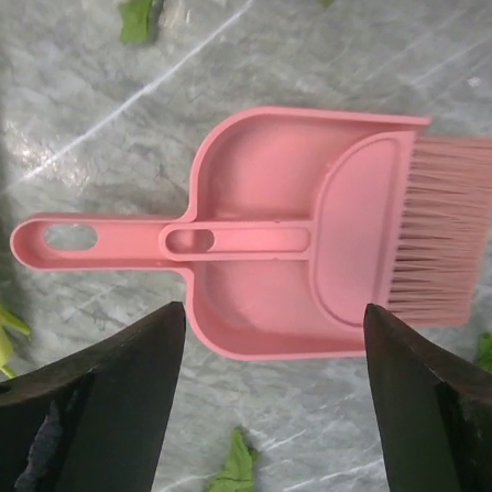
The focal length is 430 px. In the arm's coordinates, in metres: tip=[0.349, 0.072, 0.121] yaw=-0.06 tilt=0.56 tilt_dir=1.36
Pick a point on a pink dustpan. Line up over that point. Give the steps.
Pink dustpan: at (281, 247)
Where the gripper would land: (264, 245)
Error right in the picture: about 0.009 m
Error up in the picture: about -0.001 m
Picture right, in the arm's axes = (cos(yaw), sin(yaw)) = (cos(-0.06), sin(-0.06)) = (0.998, -0.060)
Picture up, in the arm's axes = (-sin(yaw), cos(yaw)) = (0.060, 0.998)
Move = error right * picture right + error up * picture up = 0.009 * (0.998, -0.060) + (-0.001) * (0.060, 0.998) = (0.009, -0.002) m
Goal = tip + move = (0.349, 0.072) + (0.009, -0.002) = (0.358, 0.070) m
Length of the move = sqrt(0.009^2 + (-0.002)^2) = 0.009 m
Lined up to begin with (within 0.02 m)? 0.009 < 0.02, so yes
